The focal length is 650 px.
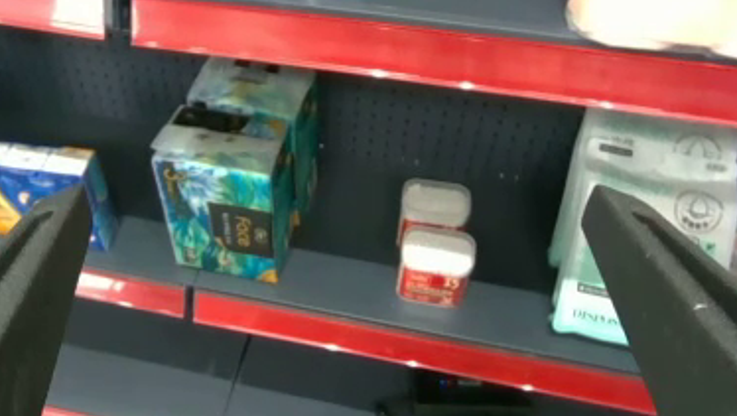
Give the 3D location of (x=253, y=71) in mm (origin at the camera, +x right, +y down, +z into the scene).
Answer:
(-136, -160, 763)

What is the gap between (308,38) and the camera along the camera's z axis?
0.491 metres

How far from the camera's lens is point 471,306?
793mm

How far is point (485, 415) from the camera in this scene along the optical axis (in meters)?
1.068

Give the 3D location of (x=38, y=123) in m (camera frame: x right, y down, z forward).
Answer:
(-0.481, -0.125, 0.904)

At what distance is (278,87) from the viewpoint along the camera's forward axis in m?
0.747

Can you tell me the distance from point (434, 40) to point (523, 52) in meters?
0.064

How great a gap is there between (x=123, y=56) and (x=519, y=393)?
0.810 metres

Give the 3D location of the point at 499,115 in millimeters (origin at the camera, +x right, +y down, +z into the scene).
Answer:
(169, -120, 876)

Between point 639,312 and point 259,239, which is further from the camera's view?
point 259,239

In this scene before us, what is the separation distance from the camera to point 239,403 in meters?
1.015

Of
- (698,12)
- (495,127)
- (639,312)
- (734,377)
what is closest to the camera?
(734,377)

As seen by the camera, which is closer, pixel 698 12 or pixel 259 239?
pixel 698 12

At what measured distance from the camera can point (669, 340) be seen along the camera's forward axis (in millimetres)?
100

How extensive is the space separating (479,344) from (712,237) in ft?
0.921

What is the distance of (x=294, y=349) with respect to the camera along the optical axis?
1.094 metres

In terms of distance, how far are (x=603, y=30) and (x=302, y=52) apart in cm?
21.4

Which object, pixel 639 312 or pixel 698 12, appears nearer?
pixel 639 312

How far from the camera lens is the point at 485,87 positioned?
0.495 meters

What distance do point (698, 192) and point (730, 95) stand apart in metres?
0.329

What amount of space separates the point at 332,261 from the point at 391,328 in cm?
11.6

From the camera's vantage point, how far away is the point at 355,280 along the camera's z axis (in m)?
0.796

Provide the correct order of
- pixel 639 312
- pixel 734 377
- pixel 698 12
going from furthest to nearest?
pixel 698 12 → pixel 639 312 → pixel 734 377
